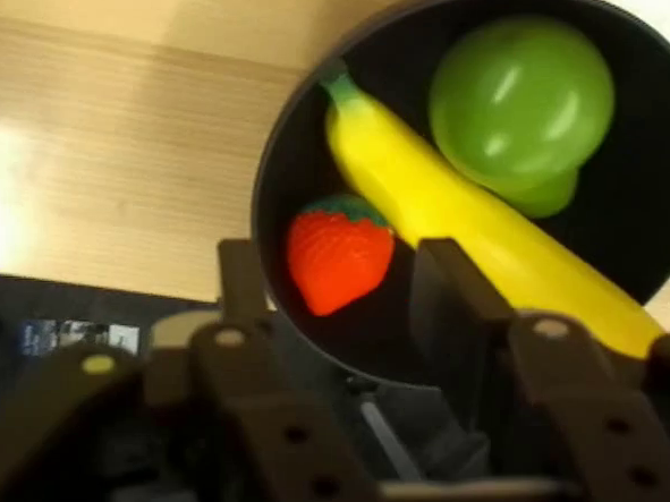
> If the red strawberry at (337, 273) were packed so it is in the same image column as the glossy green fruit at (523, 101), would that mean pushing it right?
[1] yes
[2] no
1
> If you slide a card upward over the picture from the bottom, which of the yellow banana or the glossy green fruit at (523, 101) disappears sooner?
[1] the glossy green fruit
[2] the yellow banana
2
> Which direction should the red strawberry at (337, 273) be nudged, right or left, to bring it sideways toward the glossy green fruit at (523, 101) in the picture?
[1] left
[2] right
2
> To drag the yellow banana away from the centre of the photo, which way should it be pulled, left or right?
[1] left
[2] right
2
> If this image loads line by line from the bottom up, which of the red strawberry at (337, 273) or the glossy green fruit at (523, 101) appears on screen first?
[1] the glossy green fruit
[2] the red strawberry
2
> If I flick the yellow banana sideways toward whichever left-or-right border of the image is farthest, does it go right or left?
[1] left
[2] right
1
